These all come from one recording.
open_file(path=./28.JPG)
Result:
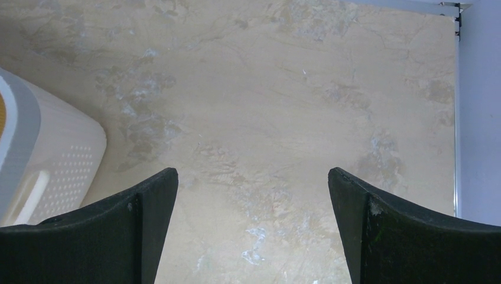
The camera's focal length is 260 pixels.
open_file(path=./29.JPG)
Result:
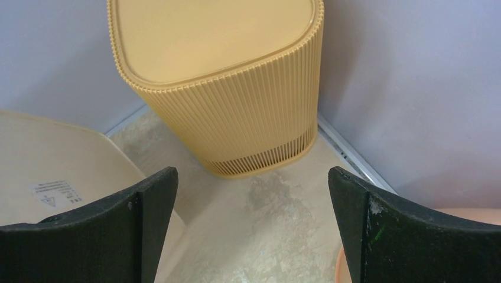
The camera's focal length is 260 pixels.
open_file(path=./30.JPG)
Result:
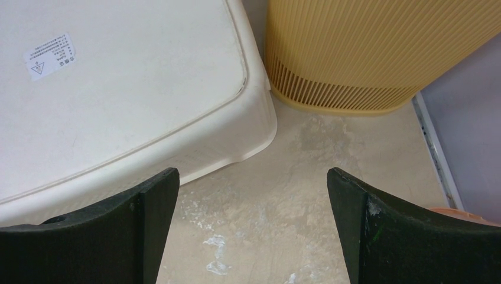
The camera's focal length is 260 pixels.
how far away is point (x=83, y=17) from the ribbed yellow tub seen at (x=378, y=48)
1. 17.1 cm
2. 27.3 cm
2. 27.3 cm

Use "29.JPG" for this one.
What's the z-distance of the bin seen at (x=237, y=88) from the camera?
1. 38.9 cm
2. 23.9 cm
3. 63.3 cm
2. 23.9 cm

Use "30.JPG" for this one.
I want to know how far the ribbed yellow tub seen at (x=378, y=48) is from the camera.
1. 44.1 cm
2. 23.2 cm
2. 23.2 cm

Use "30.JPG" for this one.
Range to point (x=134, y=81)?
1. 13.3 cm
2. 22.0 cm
2. 22.0 cm

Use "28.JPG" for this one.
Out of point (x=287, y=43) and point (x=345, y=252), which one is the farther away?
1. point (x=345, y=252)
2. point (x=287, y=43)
2. point (x=287, y=43)

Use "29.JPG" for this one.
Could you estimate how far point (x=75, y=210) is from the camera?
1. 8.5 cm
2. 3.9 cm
1. 8.5 cm

